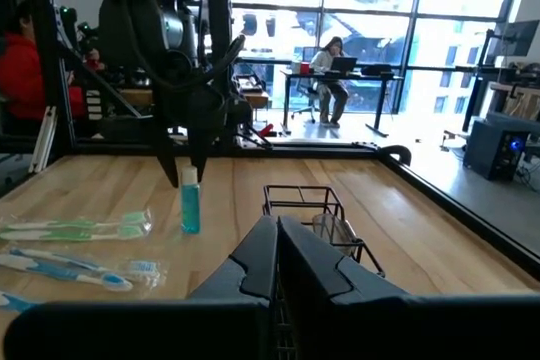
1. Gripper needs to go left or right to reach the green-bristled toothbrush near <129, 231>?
Left
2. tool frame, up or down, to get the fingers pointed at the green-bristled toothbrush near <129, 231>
Down
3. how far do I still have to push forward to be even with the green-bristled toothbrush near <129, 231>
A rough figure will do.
11 inches
